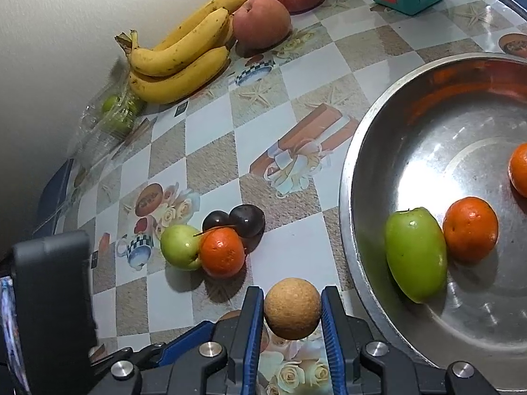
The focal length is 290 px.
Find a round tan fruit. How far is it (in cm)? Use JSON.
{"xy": [293, 307], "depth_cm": 10.7}
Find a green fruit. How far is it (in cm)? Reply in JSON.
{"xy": [415, 253], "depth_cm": 14.4}
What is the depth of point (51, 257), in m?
0.062
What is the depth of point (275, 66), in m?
0.292
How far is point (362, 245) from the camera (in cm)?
16.4
